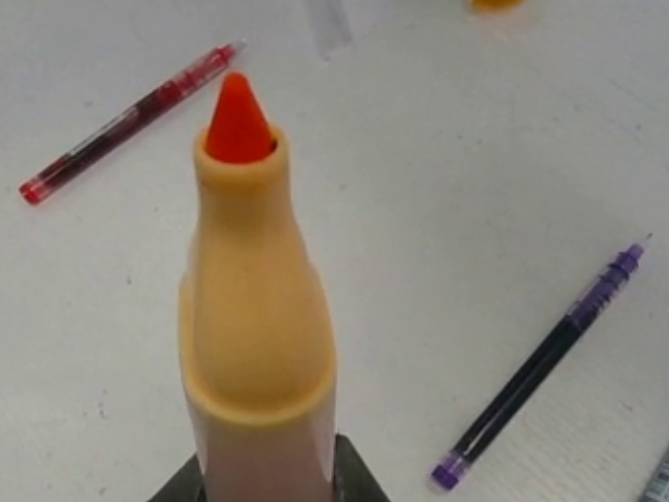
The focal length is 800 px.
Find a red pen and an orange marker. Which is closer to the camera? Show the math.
Red pen: pixel (145, 114), depth ≈ 35.9 cm
Orange marker: pixel (255, 311), depth ≈ 7.0 cm
Comparison: 7.0 < 35.9
Closer to the camera: orange marker
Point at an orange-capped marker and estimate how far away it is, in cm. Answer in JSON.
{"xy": [240, 139], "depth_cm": 6.2}
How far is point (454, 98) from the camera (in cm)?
33.4
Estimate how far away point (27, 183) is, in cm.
35.9
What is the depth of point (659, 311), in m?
0.29
